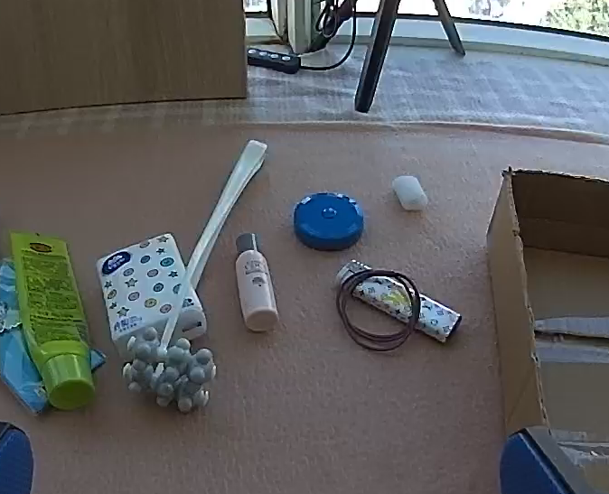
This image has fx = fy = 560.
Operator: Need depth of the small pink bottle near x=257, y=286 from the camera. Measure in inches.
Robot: Roughly 13.4 in.
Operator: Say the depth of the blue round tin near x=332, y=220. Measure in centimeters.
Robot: 39.0 cm.
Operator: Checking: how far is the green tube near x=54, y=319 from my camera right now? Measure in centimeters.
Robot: I'd estimate 31.5 cm.
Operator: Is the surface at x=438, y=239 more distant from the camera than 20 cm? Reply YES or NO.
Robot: YES
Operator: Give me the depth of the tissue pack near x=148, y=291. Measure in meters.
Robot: 0.318 m or so.
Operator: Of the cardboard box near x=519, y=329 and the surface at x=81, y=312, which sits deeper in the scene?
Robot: Probably the surface at x=81, y=312.
